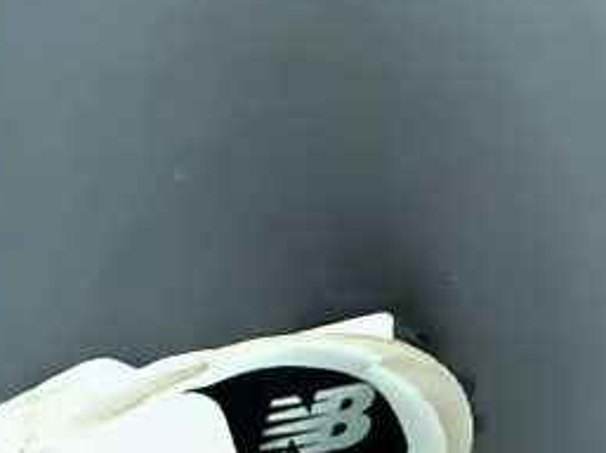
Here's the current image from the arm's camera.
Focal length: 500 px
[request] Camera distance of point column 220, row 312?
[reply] 25.7 centimeters
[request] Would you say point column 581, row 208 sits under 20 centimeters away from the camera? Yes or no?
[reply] no
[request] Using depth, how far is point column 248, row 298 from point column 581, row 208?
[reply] 20.3 centimeters
